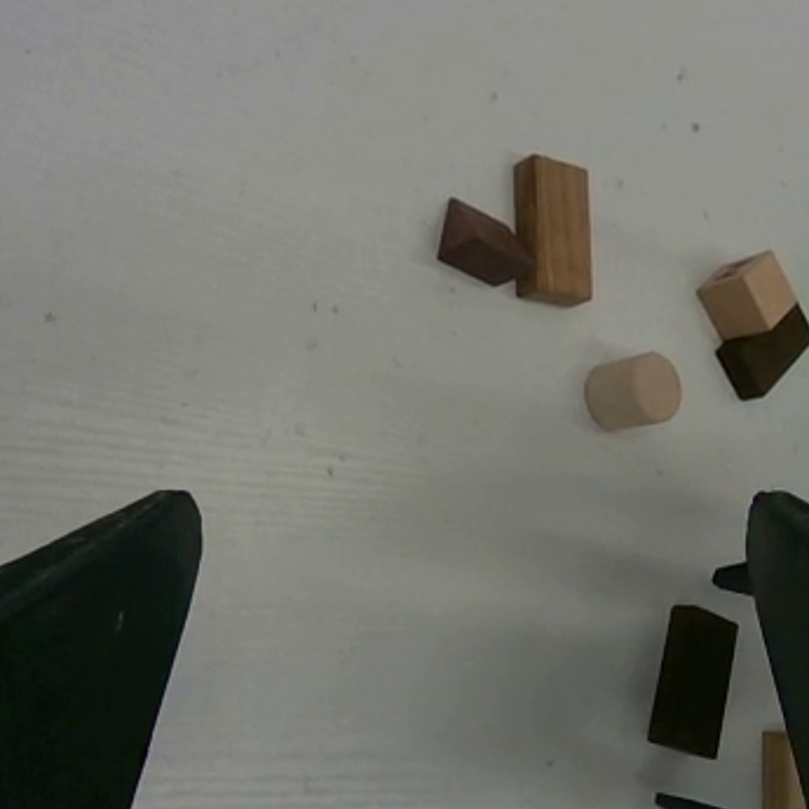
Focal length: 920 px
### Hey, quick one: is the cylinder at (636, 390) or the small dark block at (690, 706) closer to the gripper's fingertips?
The cylinder

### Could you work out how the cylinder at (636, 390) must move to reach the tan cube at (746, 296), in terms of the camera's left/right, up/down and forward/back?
5.9 centimetres to the right / 4.5 centimetres up / 5.4 centimetres forward

